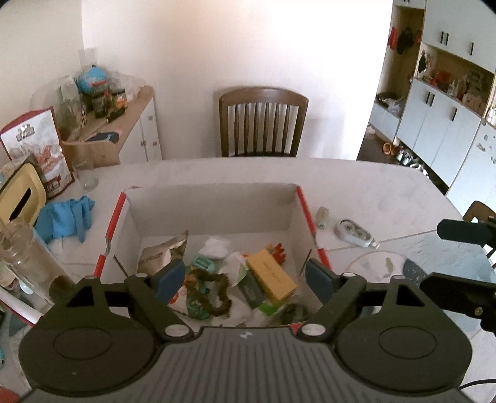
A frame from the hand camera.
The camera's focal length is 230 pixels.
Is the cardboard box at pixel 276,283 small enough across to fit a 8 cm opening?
Yep.
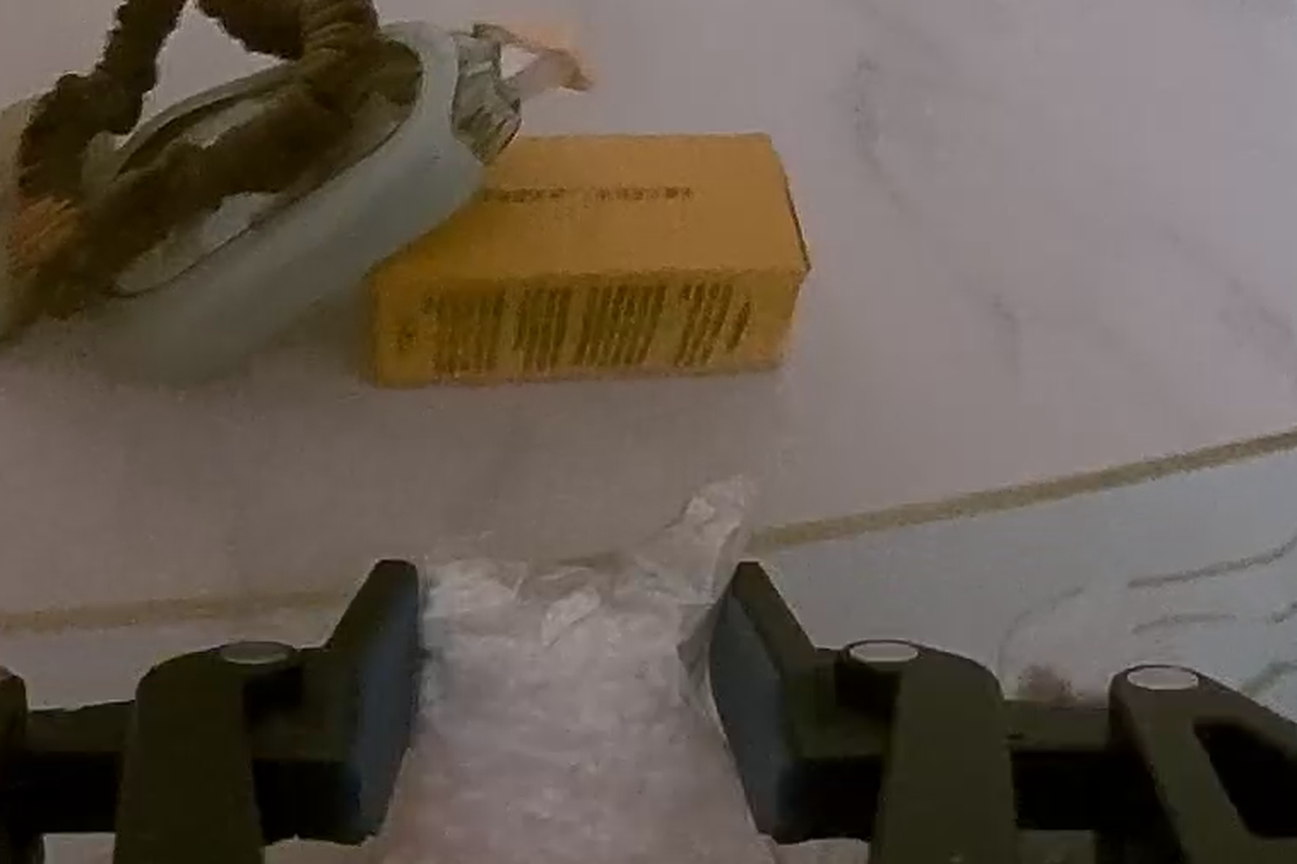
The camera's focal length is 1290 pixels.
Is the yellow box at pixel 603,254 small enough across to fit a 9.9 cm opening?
Yep.
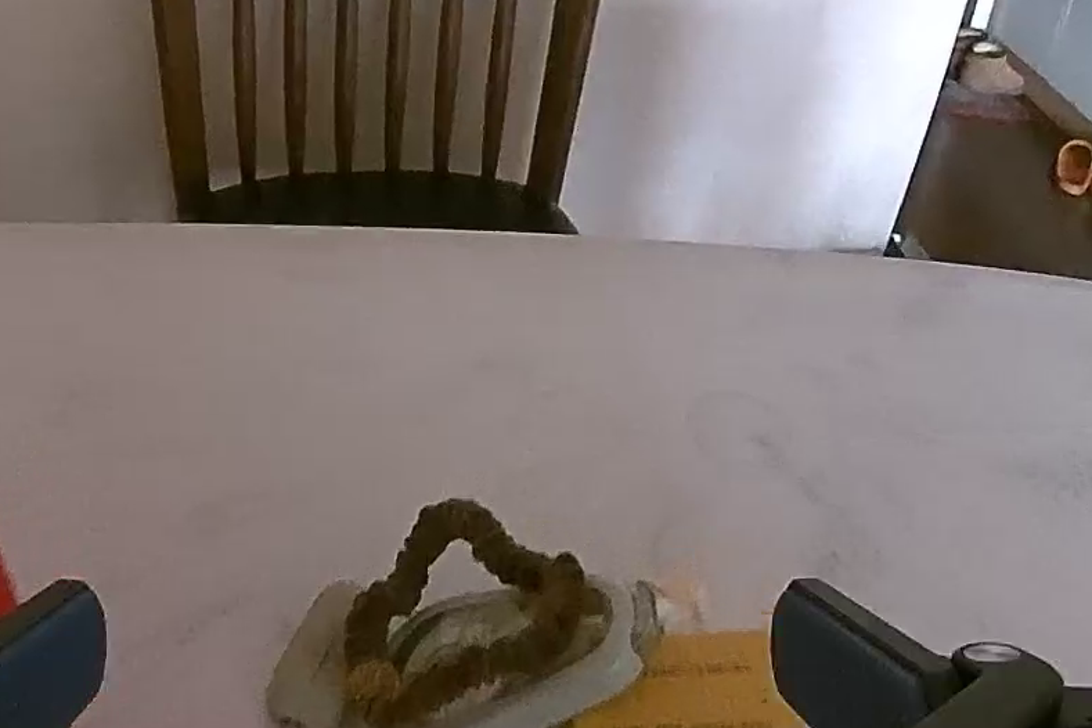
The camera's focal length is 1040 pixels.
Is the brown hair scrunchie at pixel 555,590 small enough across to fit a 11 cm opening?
Yep.
